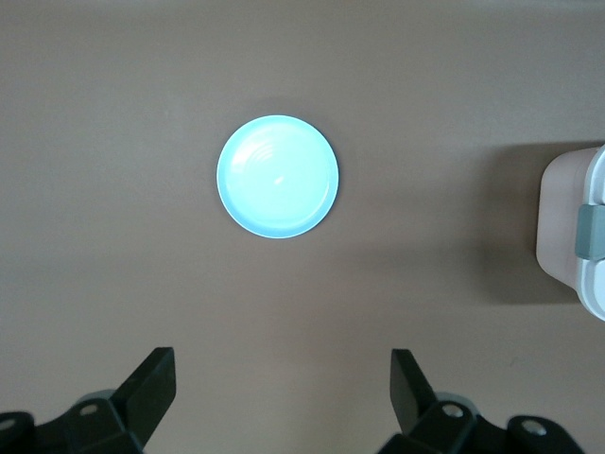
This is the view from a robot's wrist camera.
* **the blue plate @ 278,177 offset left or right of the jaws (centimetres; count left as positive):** 3.2
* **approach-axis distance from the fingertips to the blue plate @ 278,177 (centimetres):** 41.4
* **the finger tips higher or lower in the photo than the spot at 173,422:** higher
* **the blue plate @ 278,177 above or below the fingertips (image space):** above
